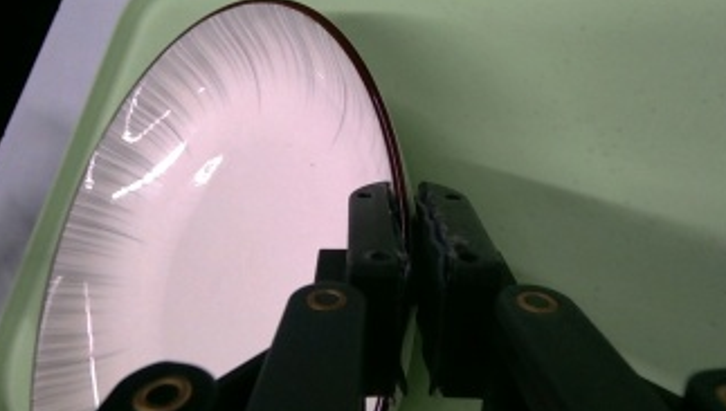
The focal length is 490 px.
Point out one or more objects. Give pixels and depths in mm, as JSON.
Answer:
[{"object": "plate", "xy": [216, 254], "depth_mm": 184}, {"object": "tray", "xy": [610, 86], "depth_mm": 109}]

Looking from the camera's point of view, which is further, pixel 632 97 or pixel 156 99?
pixel 156 99

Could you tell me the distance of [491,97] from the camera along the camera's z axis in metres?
0.13

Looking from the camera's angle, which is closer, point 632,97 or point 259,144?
point 632,97

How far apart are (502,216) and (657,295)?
36 mm

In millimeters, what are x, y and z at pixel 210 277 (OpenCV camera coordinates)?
(-57, 27, 184)

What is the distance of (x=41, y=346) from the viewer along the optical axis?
195 mm

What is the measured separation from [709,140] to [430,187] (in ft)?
0.18

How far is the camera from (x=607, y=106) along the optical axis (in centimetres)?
10.8

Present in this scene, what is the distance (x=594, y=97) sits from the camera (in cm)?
11.1

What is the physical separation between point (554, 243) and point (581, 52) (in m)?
0.05

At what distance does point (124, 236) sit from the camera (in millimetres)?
208

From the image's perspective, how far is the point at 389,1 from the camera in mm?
159

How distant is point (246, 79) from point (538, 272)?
124mm

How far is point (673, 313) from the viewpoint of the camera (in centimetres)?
9.4

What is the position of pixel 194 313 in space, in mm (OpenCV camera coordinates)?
(-64, 41, 185)

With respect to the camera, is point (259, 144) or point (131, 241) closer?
point (259, 144)

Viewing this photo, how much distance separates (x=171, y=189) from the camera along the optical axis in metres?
0.20
